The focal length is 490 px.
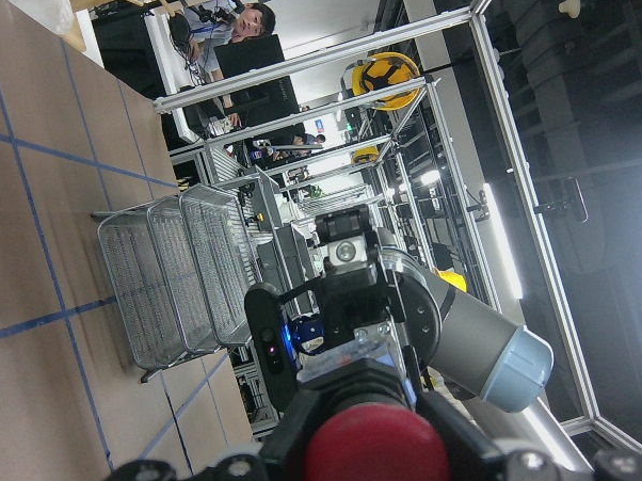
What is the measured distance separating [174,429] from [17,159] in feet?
1.741

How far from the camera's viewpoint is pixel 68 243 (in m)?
0.726

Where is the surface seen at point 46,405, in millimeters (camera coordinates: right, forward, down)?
(-317, 575, 191)

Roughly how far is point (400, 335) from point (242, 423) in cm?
116.8

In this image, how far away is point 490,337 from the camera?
1.372 feet

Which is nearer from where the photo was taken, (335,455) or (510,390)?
(335,455)

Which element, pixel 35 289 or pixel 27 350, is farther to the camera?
pixel 35 289

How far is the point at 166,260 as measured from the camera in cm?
86.0

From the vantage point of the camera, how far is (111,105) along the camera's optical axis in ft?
3.431

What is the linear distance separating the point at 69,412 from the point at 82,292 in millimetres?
179

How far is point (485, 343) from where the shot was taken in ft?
1.364

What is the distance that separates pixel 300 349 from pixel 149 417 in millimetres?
612

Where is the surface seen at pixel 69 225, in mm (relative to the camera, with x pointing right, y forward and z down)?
(-375, 743, -22)

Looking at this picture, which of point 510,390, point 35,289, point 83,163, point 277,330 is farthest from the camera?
point 83,163

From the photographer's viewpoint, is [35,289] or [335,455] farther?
[35,289]

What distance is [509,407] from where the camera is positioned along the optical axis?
419 millimetres

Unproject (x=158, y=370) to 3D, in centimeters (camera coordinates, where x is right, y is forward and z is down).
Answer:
(-29.2, 89.5, 23.4)

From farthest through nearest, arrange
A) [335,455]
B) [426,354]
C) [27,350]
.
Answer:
[27,350], [426,354], [335,455]

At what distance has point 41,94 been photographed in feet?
2.519

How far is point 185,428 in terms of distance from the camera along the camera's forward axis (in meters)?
0.946

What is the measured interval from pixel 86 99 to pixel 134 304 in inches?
15.70

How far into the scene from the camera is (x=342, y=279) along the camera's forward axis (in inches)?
9.07

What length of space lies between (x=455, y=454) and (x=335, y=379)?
46mm
